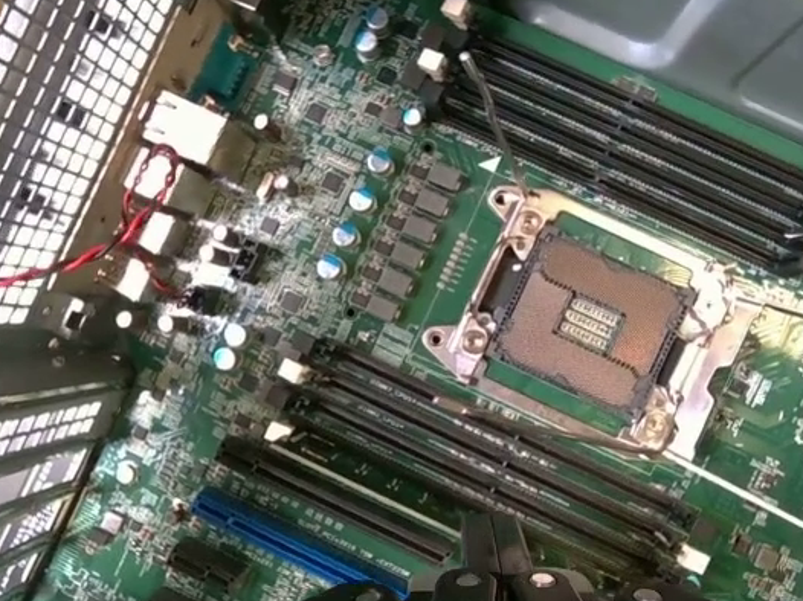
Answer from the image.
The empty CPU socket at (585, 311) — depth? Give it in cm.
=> 21.6
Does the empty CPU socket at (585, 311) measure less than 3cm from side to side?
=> no
